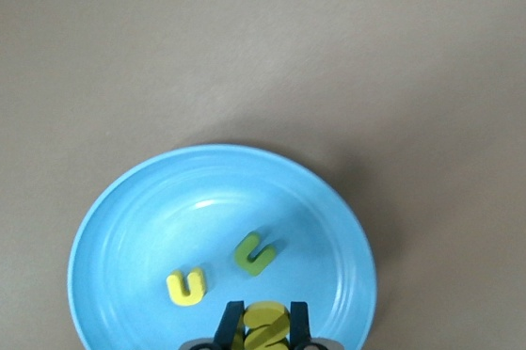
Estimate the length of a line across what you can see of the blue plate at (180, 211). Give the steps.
Actual span ≈ 18.6 cm
Opposite edges: (71, 257), (369, 248)
Span in pixels = √((369 − 71)² + (257 − 248)²) = 298 px
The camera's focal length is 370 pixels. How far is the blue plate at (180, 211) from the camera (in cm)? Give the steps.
Distance = focal length × actual span ÷ span in pixels = 370 × 18.6 ÷ 298 = 23.1 cm
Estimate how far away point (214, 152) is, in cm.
21.7
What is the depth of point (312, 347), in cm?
11.8
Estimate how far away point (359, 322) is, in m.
0.243
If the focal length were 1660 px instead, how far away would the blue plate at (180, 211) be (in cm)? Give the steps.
Distance = focal length × actual span ÷ span in pixels = 1660 × 18.6 ÷ 298 = 103.6 cm
